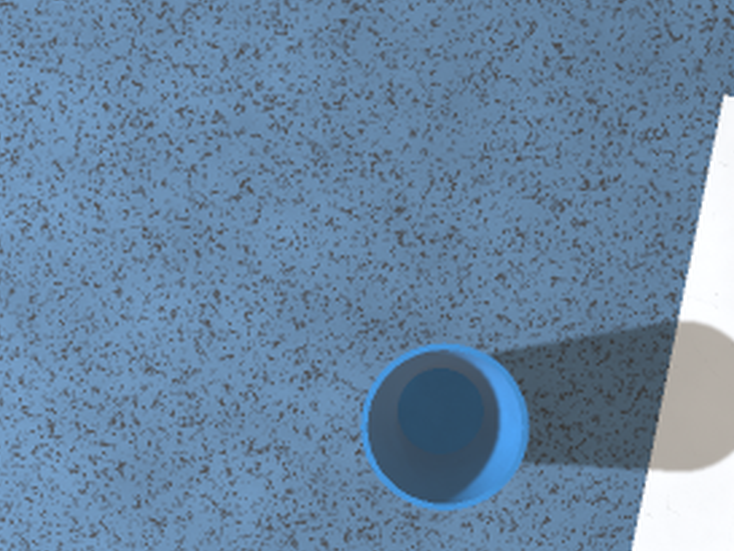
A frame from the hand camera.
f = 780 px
Q: Estimate depth: the cup at (444, 426). (Unit: inches) Leave out the unit.
A: 16.9
Q: What depth would a depth sensor at the camera report for the spot at (246, 485) (inches)? Leave out the unit.
A: 17.3
Q: Looking at this photo, what's the depth of the spot at (149, 474) (inches)? Leave out the unit.
A: 17.5
Q: Using depth, how far is the spot at (660, 506) from the cup at (444, 426) (inches)? Leave out the unit.
A: 5.1
Q: What's the distance between the spot at (716, 221) and the spot at (399, 342) (inches)? Leave out the unit.
A: 7.5
Q: Range to the spot at (716, 221) (inches)? Leave out the unit.
A: 17.0
